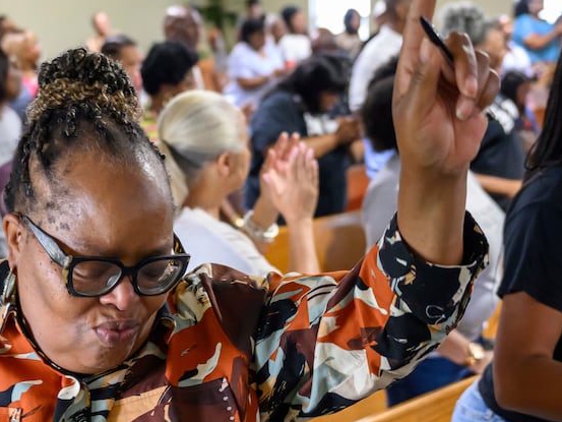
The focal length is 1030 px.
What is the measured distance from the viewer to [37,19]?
46.3 ft

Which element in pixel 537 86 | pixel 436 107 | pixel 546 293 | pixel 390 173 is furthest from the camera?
pixel 537 86

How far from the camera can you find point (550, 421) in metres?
1.69

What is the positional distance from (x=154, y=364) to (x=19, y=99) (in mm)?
3901

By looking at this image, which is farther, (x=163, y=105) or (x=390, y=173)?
(x=163, y=105)

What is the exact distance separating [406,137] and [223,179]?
1.38 m

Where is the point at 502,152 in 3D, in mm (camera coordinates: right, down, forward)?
(757, -206, 3676)

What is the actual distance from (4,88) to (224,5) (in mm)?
14519

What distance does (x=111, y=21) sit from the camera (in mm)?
15485

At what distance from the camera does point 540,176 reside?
1.72 m

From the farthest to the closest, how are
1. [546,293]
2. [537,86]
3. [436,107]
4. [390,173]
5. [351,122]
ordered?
[537,86] > [351,122] > [390,173] > [546,293] > [436,107]

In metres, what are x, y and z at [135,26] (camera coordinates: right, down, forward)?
(-2.26, -2.86, 15.88)

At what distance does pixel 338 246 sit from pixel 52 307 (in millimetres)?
3022

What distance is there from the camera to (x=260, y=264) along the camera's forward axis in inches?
86.0

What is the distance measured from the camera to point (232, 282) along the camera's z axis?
1125 millimetres

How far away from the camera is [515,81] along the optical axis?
471 centimetres

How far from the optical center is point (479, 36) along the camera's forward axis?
14.2 ft

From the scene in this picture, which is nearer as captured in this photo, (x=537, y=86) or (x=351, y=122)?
(x=351, y=122)

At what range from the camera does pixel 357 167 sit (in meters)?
5.37

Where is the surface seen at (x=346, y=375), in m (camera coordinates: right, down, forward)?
(0.06, 0.16, 1.05)

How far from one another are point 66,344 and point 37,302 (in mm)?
51

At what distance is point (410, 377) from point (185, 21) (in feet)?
11.1

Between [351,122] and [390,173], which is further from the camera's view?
[351,122]
